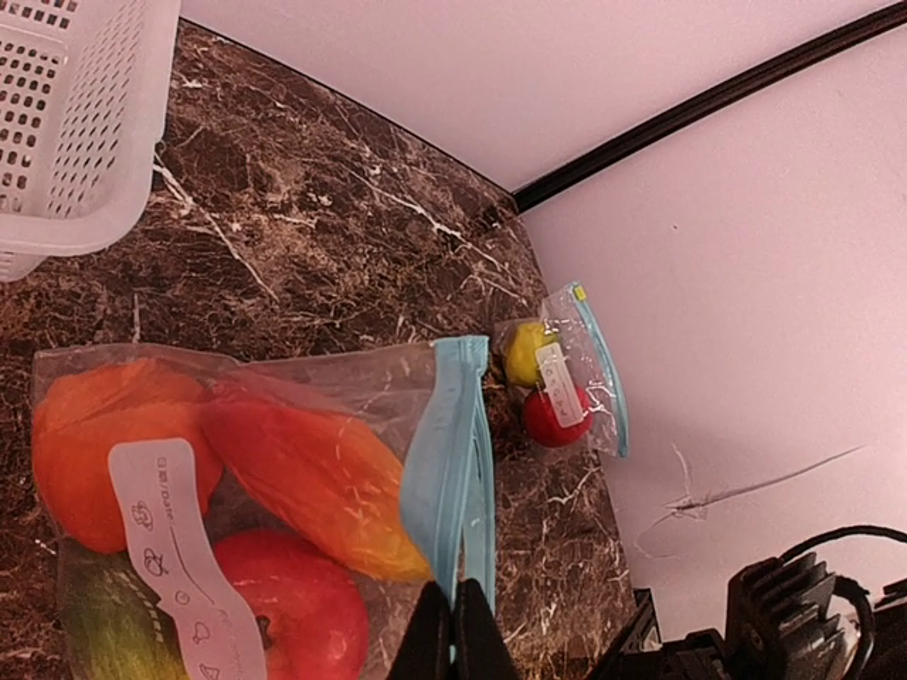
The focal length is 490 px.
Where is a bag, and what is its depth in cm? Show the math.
Pixel: (556, 357)
Edges: (517, 402), (614, 364)
Apparent size = sqrt((614 - 517)^2 + (402 - 364)^2) = 104 px
Real size: about 11.5 cm
Distance from the camera = focal length * real size / apparent size = 490 * 11.5 / 104 = 54.2 cm
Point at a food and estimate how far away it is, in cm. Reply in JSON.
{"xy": [303, 598], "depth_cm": 14.0}
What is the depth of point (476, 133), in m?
0.68
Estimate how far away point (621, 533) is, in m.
0.72
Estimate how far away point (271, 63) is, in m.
0.42
